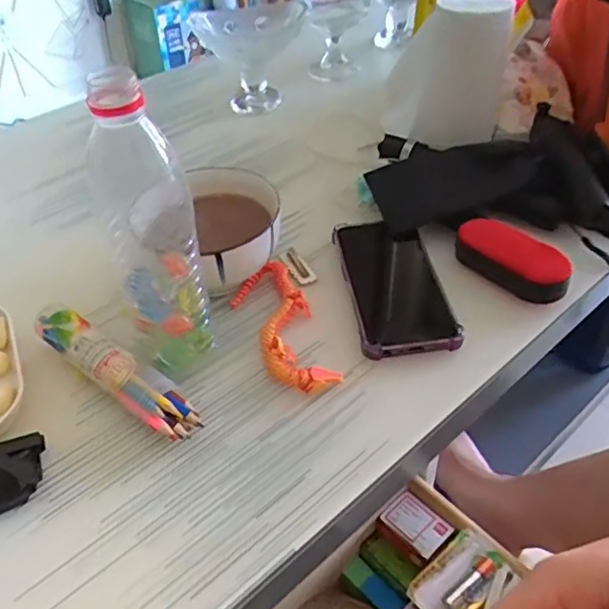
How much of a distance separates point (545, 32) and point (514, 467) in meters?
0.73

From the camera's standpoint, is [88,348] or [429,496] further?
[429,496]

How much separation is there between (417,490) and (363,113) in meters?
0.40

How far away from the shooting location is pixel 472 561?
466mm

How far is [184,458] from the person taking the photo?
16.42 inches

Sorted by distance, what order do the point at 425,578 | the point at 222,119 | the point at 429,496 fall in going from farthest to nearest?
the point at 222,119
the point at 429,496
the point at 425,578

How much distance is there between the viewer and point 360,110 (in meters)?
0.66

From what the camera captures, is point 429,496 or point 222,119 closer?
point 429,496

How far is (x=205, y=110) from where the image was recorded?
748mm

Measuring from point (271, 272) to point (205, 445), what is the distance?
173mm

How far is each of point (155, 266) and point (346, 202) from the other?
0.23 meters

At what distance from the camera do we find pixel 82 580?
356 mm

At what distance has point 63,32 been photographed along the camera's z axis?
4.491 ft

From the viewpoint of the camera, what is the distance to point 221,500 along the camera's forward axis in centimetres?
39.3

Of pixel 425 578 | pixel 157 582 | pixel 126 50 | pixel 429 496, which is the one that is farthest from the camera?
pixel 126 50

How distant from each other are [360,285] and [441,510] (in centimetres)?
74.6

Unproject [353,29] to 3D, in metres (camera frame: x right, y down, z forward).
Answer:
(0.061, -0.341, 0.749)

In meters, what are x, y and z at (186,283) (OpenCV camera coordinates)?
(-0.085, -0.015, 0.433)

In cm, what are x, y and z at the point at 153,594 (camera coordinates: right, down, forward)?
(-8.8, 16.8, 35.1)

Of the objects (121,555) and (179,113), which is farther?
(179,113)

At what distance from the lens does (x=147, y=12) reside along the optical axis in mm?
1350

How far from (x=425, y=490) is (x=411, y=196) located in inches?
10.11

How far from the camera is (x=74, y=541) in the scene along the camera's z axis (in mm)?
375
